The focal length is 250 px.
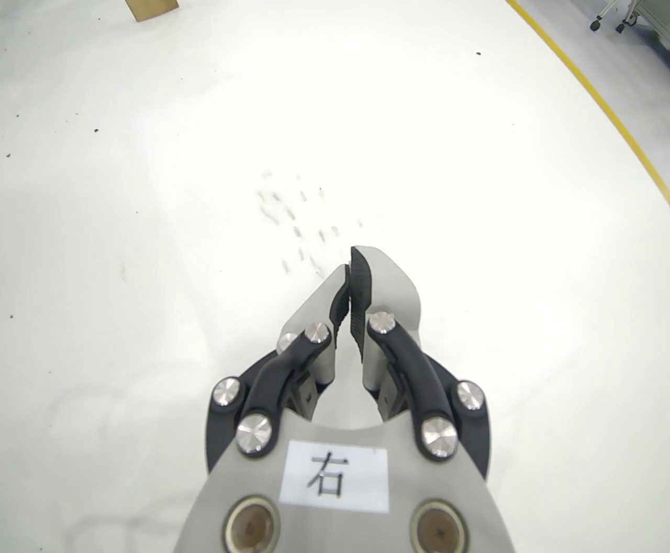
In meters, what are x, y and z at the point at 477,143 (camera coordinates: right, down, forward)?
(0.106, -0.094, 0.194)

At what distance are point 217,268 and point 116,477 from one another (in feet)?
0.433

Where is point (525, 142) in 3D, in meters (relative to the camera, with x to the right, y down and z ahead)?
(0.149, -0.099, 0.197)

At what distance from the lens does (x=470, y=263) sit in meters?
0.163

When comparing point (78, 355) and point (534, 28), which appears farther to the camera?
point (534, 28)

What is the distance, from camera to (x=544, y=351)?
0.148 m

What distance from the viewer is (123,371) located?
137 mm

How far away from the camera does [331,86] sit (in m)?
0.203

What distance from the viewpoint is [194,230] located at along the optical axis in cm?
16.2

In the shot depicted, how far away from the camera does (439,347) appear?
14.6cm

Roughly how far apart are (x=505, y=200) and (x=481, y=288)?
71 millimetres

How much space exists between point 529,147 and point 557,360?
162 mm

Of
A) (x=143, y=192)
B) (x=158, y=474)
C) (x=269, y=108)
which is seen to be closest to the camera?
(x=158, y=474)

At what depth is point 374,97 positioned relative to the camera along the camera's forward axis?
202 millimetres

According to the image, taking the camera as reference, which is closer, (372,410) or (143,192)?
(372,410)

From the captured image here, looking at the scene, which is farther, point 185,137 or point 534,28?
point 534,28

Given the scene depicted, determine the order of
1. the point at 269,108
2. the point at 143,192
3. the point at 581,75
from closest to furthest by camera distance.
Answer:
the point at 143,192
the point at 269,108
the point at 581,75

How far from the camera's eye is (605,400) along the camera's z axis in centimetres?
14.2

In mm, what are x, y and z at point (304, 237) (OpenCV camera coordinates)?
(-24, -17, 162)

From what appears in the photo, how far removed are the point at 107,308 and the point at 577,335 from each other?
0.300 meters

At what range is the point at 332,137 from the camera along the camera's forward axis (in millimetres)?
187

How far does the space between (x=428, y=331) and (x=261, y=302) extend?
0.332 ft

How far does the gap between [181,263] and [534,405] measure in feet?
0.757
